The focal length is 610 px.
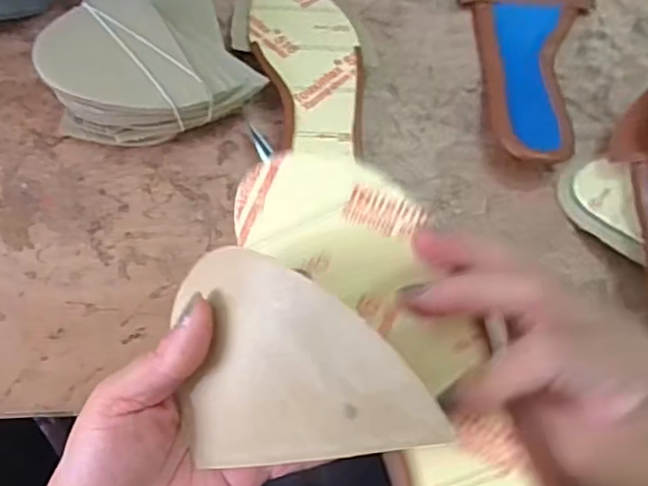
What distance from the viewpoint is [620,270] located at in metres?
0.462

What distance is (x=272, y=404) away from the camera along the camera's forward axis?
0.238 m

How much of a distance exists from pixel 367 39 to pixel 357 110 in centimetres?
7.5

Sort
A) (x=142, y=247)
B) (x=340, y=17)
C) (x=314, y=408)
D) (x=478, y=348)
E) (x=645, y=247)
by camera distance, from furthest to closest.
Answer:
(x=340, y=17), (x=645, y=247), (x=142, y=247), (x=478, y=348), (x=314, y=408)

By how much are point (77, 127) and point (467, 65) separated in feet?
0.990

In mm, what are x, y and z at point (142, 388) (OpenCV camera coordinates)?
(-75, 60, 238)

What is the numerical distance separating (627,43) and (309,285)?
0.459 m

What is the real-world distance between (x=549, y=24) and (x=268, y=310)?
16.63 inches

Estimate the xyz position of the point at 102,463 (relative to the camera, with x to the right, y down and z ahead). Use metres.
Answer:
(-0.091, 0.091, 0.231)

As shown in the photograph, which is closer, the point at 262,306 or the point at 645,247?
the point at 262,306

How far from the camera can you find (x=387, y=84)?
0.509 meters

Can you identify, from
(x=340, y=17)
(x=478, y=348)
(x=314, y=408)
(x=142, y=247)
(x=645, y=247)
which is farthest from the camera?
(x=340, y=17)

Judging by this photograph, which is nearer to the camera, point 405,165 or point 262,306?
point 262,306

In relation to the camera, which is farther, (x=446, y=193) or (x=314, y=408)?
(x=446, y=193)

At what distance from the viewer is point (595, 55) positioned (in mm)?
566

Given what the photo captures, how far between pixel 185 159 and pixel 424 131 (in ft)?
0.582

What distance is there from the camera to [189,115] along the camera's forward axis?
0.424 metres

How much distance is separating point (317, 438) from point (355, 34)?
35.8 centimetres

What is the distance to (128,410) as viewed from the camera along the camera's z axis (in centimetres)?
23.6

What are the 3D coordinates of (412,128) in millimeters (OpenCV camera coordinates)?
(59, -80, 492)

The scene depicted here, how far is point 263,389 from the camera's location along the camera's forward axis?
0.783 feet

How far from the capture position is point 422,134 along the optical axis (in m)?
0.492

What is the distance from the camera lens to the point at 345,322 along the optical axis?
0.727 ft
